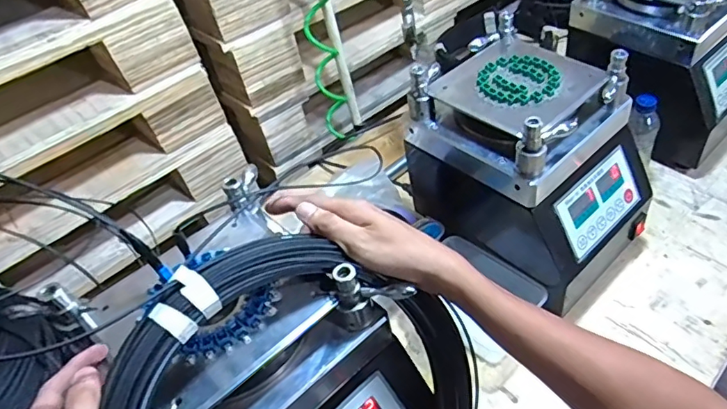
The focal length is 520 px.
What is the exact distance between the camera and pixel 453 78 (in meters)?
0.680

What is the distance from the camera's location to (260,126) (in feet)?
3.418

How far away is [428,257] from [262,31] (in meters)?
0.674

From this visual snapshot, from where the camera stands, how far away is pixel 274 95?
40.97 inches

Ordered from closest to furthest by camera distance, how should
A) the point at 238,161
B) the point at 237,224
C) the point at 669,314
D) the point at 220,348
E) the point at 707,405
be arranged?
the point at 707,405 < the point at 220,348 < the point at 237,224 < the point at 669,314 < the point at 238,161

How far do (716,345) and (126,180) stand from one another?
95.2cm

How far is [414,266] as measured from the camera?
43.1 cm

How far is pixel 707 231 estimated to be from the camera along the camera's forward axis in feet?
2.483

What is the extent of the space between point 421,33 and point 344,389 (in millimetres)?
926

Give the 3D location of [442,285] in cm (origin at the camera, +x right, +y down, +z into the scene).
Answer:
(6.7, 6.8, 42.8)

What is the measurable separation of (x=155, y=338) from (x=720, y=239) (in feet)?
2.588

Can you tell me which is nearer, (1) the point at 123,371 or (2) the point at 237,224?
(1) the point at 123,371

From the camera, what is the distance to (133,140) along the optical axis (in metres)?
1.030

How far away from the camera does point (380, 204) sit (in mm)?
787

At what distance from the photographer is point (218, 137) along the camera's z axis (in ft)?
3.382

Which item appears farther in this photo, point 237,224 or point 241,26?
point 241,26

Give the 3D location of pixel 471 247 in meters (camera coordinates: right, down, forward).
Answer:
(0.154, 0.061, 0.722)

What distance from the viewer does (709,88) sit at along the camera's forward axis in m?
0.770

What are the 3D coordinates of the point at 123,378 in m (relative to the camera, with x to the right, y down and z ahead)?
(-0.163, 0.121, 0.387)

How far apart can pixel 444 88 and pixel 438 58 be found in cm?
55.6

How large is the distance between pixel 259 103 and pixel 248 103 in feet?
0.064

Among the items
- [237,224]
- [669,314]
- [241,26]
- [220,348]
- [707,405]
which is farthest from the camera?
[241,26]

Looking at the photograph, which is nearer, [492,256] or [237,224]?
[237,224]
